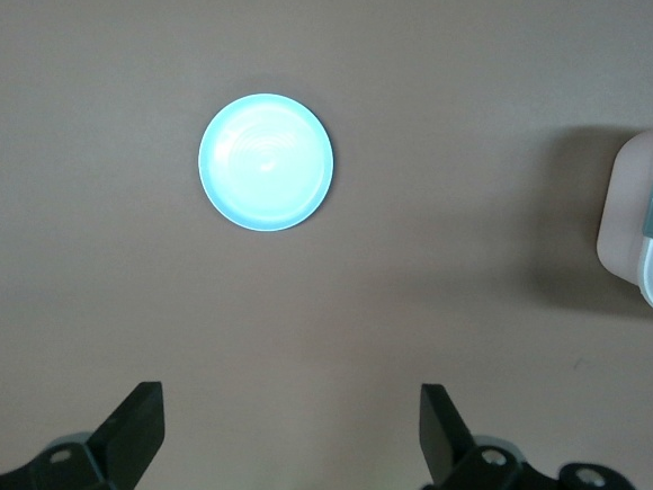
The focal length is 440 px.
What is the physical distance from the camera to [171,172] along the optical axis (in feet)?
2.027

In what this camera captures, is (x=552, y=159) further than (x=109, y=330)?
No

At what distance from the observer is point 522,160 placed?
1.957 feet

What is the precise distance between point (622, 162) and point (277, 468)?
0.661 metres

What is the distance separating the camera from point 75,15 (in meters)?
0.586

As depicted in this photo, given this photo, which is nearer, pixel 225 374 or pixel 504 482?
pixel 504 482

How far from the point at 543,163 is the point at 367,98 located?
0.255 m

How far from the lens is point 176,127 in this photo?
0.607m

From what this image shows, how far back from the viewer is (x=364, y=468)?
68.5 cm

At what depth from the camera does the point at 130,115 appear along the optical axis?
0.606 meters

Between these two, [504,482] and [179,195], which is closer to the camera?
[504,482]

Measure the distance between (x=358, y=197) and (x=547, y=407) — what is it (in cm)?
42.4

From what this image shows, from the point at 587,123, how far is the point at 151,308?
669 millimetres

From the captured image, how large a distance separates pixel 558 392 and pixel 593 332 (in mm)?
103

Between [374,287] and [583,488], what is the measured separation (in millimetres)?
541

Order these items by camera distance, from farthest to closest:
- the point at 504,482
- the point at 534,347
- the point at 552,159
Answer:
the point at 534,347
the point at 552,159
the point at 504,482

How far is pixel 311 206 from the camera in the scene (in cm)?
60.4

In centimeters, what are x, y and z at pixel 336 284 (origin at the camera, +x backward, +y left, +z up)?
(-63.6, -1.4, -5.7)

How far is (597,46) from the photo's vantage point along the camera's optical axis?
568mm

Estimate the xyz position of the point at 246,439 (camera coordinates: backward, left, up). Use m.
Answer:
(-0.685, 0.127, -0.308)

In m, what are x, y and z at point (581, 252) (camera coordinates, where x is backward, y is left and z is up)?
(-0.615, -0.358, -0.011)

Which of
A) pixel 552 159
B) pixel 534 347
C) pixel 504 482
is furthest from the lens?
pixel 534 347

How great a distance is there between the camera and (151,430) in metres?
0.142
